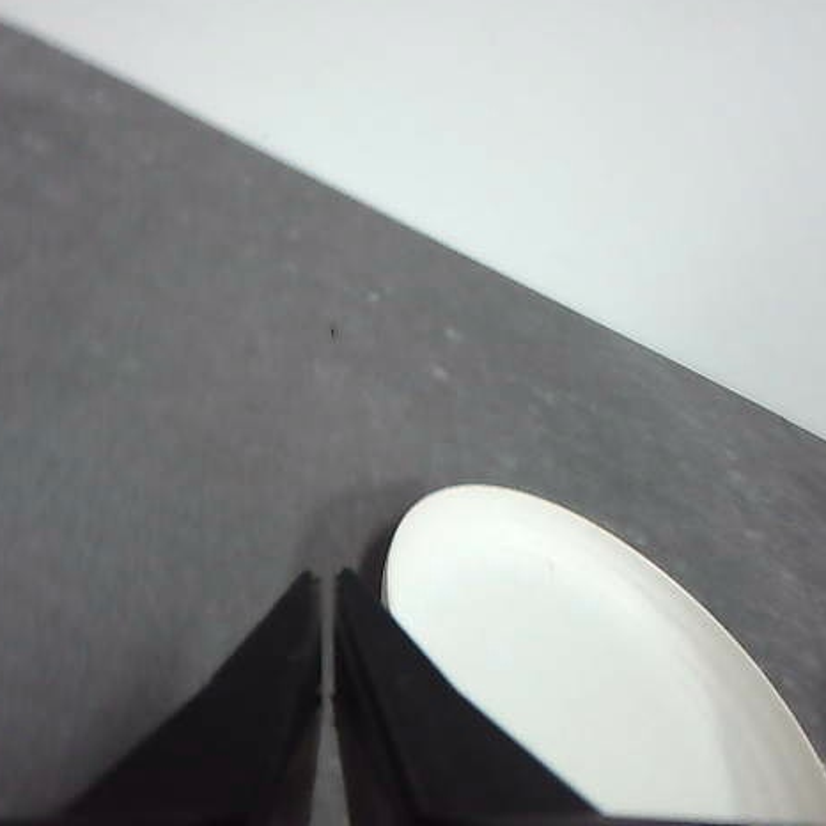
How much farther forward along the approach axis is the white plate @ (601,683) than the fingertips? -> 171 millimeters
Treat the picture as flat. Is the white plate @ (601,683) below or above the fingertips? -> Below
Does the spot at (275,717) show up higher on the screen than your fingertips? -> No
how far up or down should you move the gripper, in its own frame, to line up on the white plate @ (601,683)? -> Down 158 millimeters
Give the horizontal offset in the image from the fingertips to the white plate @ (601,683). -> Right 113 millimeters
